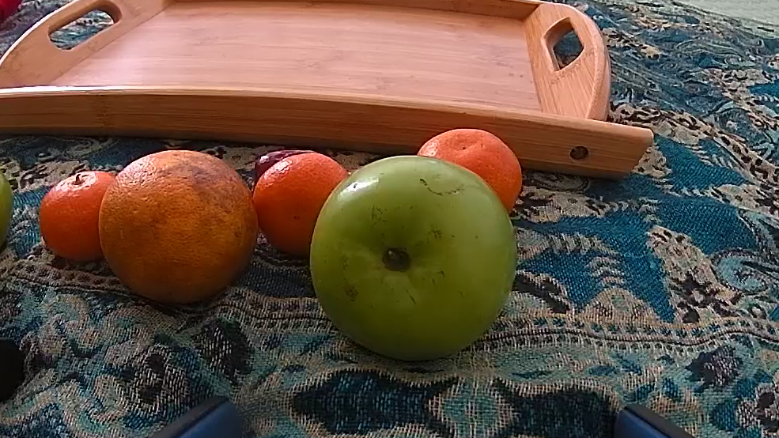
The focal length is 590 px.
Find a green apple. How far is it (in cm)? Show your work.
Position in the image: (413, 248)
Edges: (315, 225), (509, 289)
Size in pixels = sqrt((509 - 315)^2 + (289 - 225)^2) = 204 px
Real size: about 5.4 cm
Depth = focal length * real size / size in pixels = 590 * 5.4 / 204 = 15.6 cm
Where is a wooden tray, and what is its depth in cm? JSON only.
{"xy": [368, 66], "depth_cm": 32.5}
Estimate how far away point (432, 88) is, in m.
0.303
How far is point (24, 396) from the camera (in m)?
0.139
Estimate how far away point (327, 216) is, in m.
0.155
